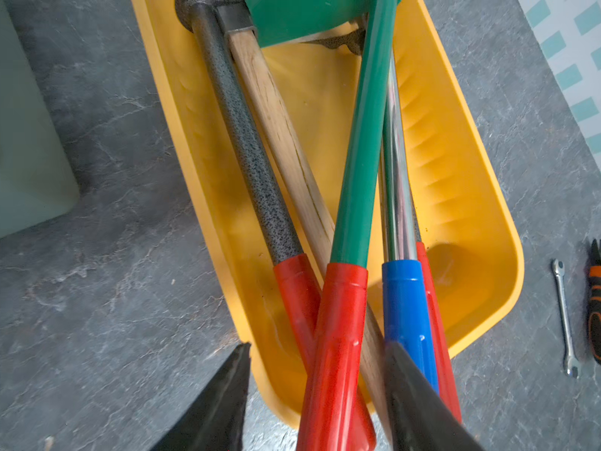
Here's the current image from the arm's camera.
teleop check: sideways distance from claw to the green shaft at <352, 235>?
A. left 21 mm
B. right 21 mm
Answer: B
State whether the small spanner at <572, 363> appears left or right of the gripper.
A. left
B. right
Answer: B
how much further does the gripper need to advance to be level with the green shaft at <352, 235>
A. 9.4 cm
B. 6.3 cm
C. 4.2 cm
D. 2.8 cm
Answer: B
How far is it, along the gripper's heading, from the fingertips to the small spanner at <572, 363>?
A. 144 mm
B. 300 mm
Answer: A
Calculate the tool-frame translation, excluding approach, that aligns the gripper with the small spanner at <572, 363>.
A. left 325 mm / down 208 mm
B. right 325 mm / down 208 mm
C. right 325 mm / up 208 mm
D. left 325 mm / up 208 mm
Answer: B
